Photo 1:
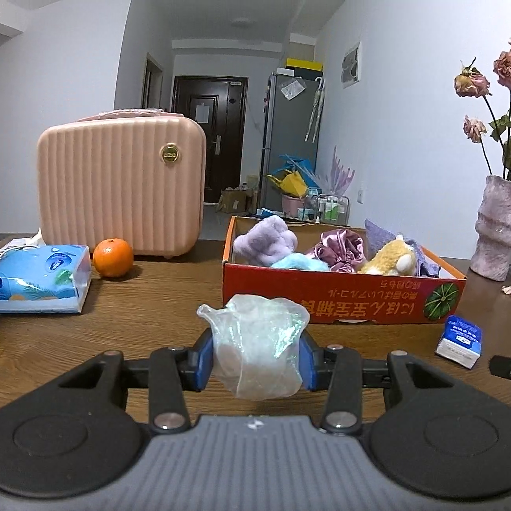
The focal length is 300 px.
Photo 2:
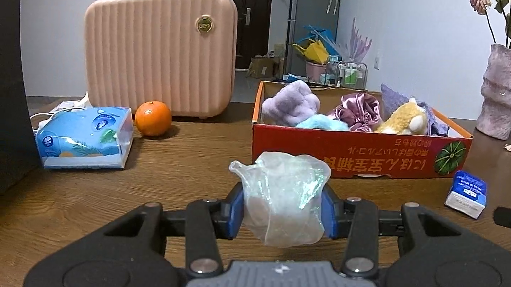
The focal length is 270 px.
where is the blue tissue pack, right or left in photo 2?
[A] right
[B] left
B
